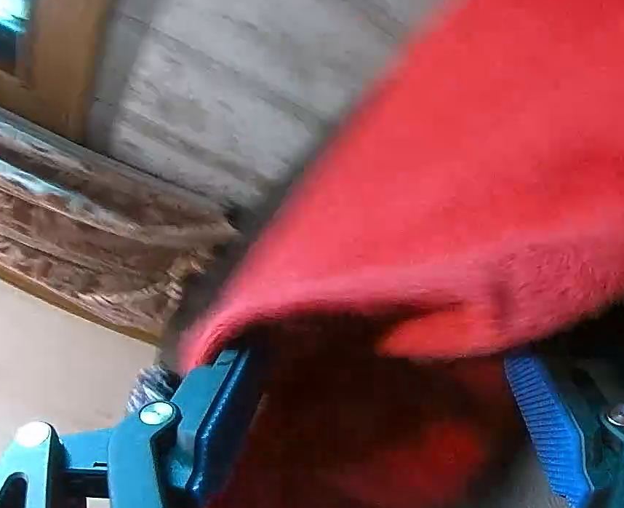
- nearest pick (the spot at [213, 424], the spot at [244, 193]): spot at [213, 424]
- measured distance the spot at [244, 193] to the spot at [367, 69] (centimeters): 32.0
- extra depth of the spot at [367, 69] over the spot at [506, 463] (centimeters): 30.4
